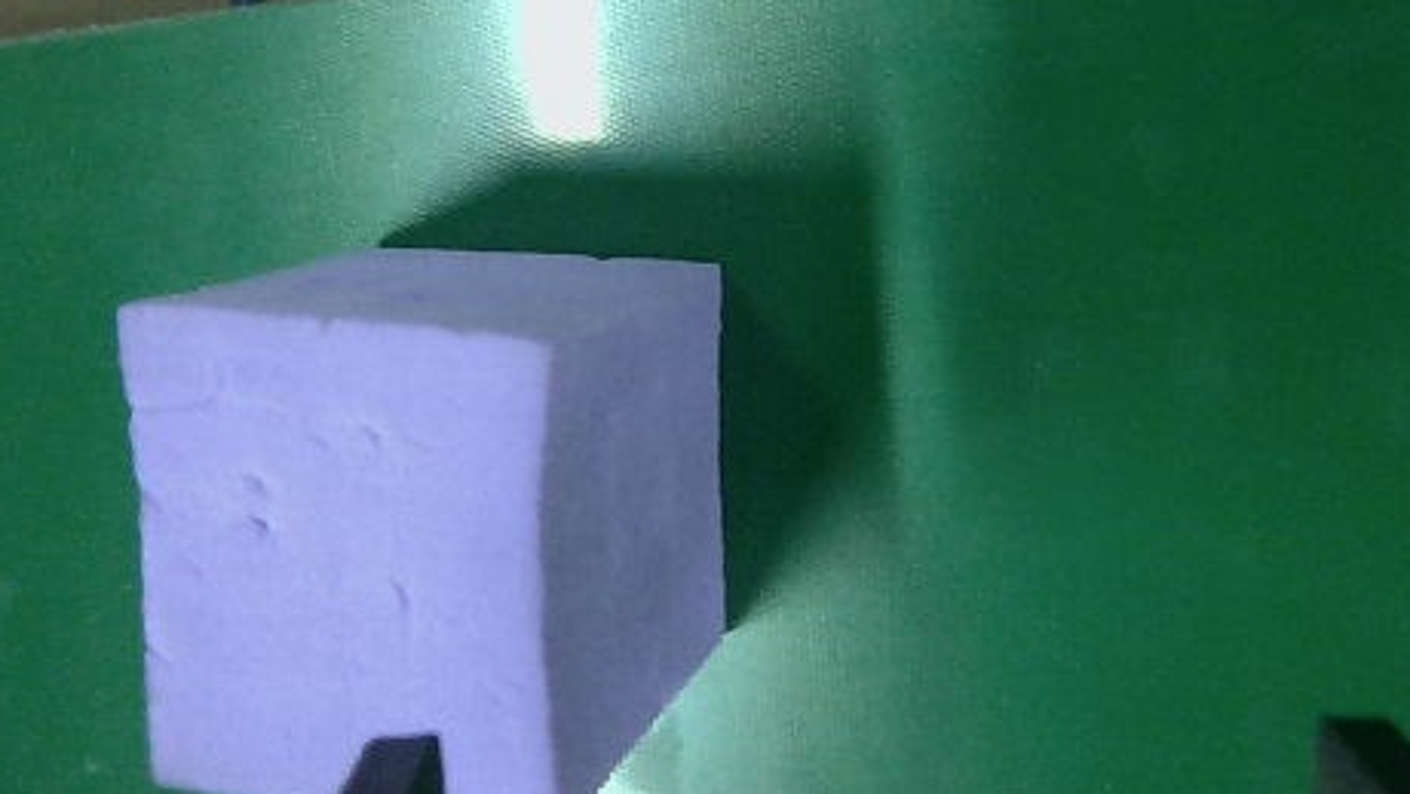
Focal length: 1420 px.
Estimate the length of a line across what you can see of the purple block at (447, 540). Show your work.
Physical size ≈ 7.8 cm
Endpoints: (144, 544), (717, 538)
Apparent size = √((717 - 144)² + (544 - 538)²) = 573 px
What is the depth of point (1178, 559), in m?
0.195
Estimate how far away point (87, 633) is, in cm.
25.1
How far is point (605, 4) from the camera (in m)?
0.209
